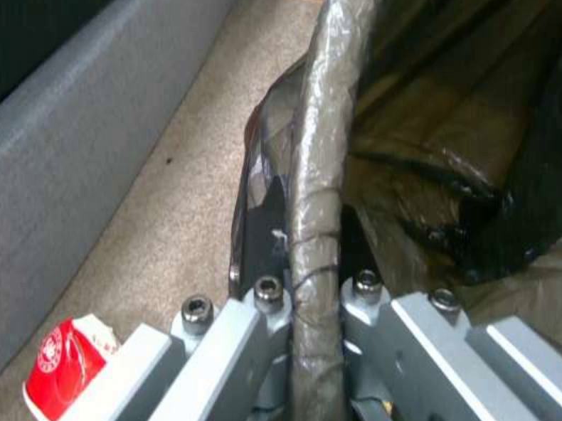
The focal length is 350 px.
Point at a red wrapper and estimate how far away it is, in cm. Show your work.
Location: (61, 369)
Edge pixels: (28, 406), (102, 321)
Size in the image = √((102 - 28)² + (406 - 321)²) = 113 px
Real size ≈ 12.2 cm
Depth = focal length · real size / size in the image = 350 · 12.2 / 113 = 37.8 cm
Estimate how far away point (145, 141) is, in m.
0.549
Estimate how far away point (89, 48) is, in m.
0.403
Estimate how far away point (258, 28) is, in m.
0.738
